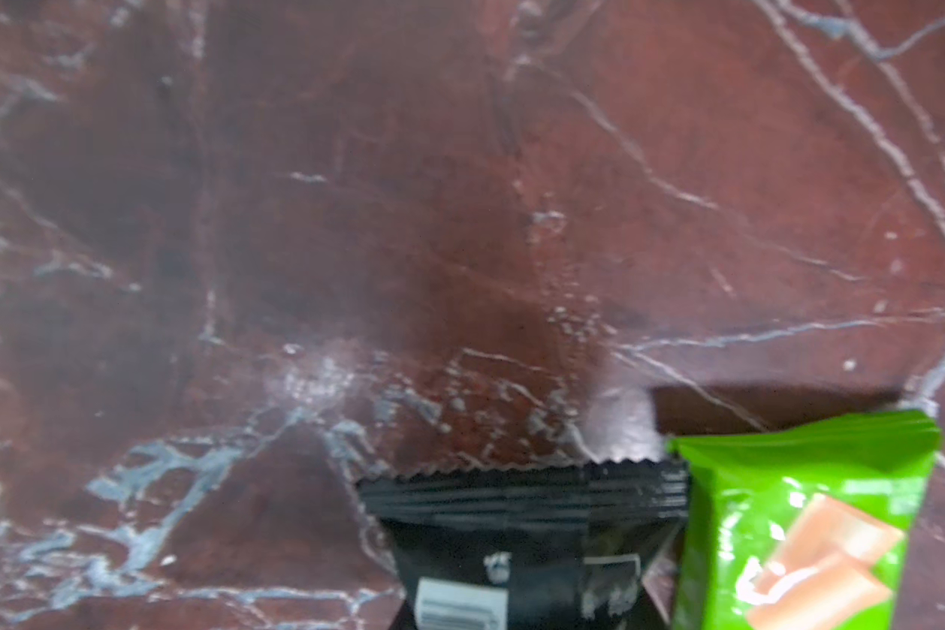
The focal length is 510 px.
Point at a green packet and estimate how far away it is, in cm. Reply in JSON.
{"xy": [808, 497], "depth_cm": 9.4}
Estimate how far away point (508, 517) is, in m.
0.080
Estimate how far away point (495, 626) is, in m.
0.077
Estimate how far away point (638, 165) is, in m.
0.092
